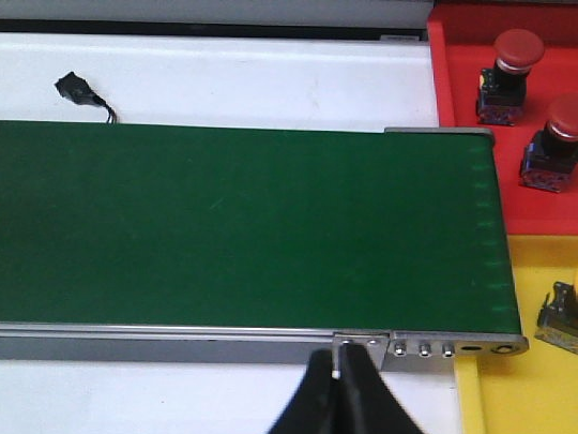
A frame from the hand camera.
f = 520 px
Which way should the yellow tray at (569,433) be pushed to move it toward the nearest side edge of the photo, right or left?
right

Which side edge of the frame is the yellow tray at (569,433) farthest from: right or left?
left

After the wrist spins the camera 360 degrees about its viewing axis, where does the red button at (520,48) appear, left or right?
right

